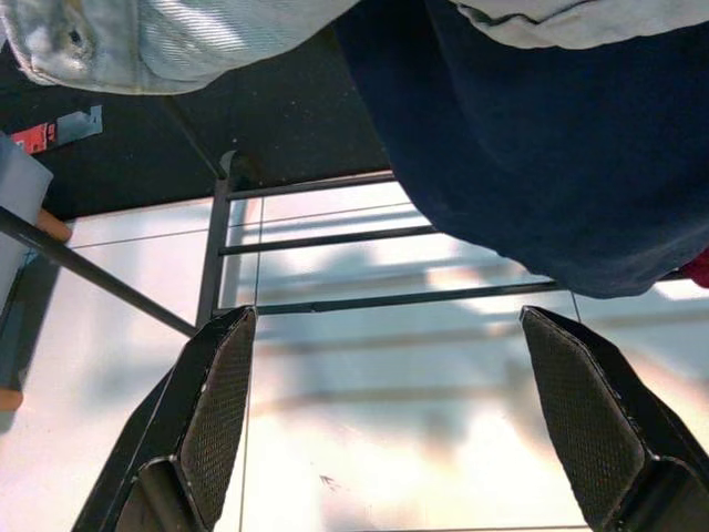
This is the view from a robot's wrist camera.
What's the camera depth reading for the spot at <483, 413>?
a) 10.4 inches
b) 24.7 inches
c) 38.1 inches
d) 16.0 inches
b
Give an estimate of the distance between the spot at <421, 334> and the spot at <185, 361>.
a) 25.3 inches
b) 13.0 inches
a
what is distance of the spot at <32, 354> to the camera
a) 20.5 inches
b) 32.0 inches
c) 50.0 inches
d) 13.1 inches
b
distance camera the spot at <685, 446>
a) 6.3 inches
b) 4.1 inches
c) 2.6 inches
c
